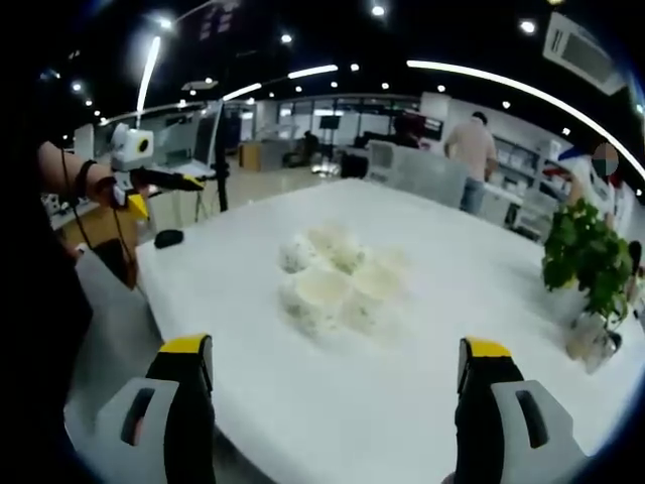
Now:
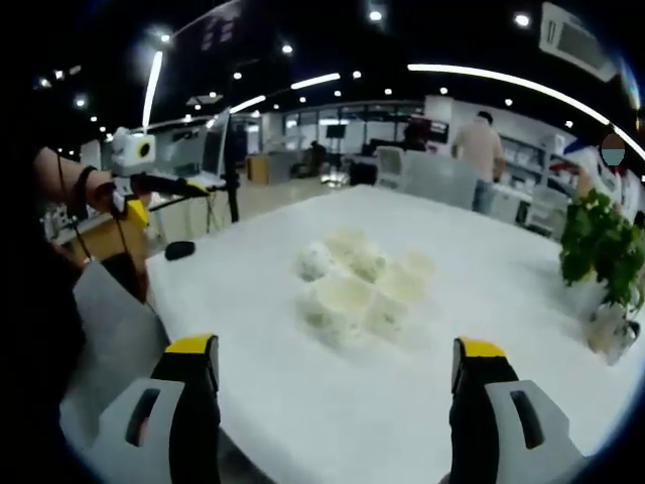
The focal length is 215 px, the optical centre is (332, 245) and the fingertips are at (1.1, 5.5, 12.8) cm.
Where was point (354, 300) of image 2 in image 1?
[331, 293]
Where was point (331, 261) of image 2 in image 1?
[312, 254]
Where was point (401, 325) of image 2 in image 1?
[376, 318]
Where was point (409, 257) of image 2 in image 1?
[391, 253]
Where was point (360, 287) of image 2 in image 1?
[338, 281]
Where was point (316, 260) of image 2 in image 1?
[299, 253]
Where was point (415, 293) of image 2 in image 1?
[393, 289]
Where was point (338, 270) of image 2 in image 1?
[319, 264]
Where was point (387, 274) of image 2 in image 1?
[366, 269]
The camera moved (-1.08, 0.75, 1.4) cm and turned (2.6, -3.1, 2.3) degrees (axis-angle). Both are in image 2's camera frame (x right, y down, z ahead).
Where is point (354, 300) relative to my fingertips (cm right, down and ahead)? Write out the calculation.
In image 1: (331, 293)
Lens distortion: small
Without the rotation = (331, 293) rotated by (-2.6, 3.1, -2.3) degrees = (345, 303)
Parallax in x = 345 − 354 = -9 px, too small to triangulate
Estimated depth ≈ 25.6 cm
Right of the camera ≈ 2.7 cm
Down from the camera ≈ 6.7 cm
Offset = (right, down, depth) − fingertips = (2.7, 6.7, 25.6) − (1.1, 5.5, 12.8) = (1.6, 1.2, 12.8) cm
Between the fingers? no
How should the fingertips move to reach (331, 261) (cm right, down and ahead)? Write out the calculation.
In image 1: (312, 254)
Lens distortion: small
Without the rotation = (312, 254) rotated by (-2.6, 3.1, -2.3) degrees = (324, 264)
Parallax in x = 324 − 331 = -7 px, too small to triangulate
Estimated depth ≈ 38.3 cm
Right of the camera = (x − centre x) × depth ÷ focal length = (331 − 332) × 38.3 ÷ 215 = -0.2 cm
Down from the camera = (y − centre y) × depth ÷ focal length = (261 − 245) × 38.3 ÷ 215 = 2.9 cm
Offset = (right, down, depth) − fingertips = (-0.2, 2.9, 38.3) − (1.1, 5.5, 12.8) = (-1.3, -2.6, 25.5) cm
Between the fingers? no
